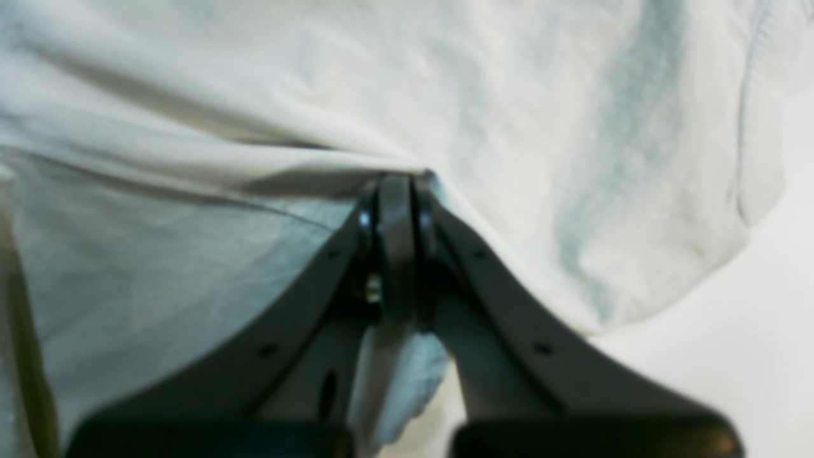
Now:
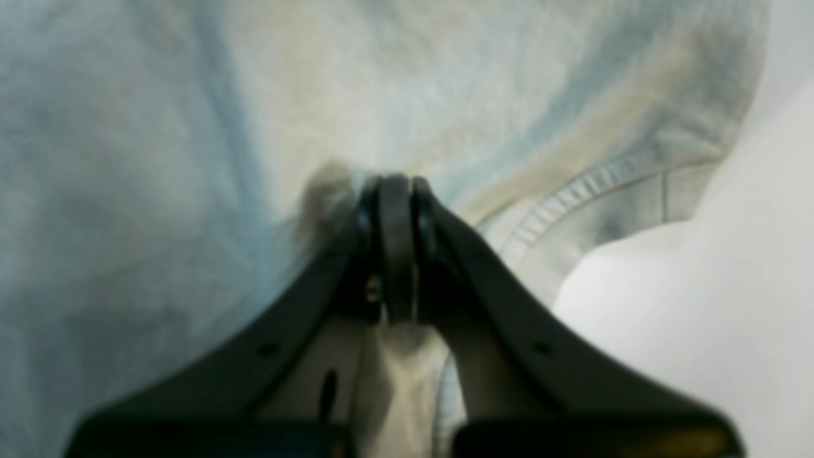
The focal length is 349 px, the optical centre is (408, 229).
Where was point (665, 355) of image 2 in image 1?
[768, 257]
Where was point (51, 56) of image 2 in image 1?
out of view
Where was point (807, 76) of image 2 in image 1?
out of view
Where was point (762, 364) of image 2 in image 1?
out of view
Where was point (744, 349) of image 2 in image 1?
out of view
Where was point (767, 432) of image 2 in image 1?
out of view
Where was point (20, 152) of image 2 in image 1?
out of view
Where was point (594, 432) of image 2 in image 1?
on the gripper
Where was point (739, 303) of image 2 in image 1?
out of view
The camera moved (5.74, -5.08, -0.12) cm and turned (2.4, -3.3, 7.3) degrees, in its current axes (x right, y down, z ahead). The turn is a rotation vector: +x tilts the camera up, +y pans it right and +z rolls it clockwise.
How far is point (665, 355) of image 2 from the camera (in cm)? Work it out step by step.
Match in image 1: (768, 257)
Lens distortion: small
Without the rotation = (768, 257) rotated by (-2.4, 3.3, -7.3) degrees = (814, 224)
Parallax in x = 814 − 665 = 149 px
Pixels from centre = 814 − 408 = 406 px
Depth = (focal length × move right − pixels from centre × move ahead) / parallax = (349 × 5.74 − 406 × (-0.12)) / 149 = (2003.26 − (-48.72)) / 149 = 2051.98 / 149 = 13.8 cm
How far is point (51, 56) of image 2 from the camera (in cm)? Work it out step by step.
Match in image 1: out of view, so can't triangulate
Depth by eye ≈ 9.6 cm
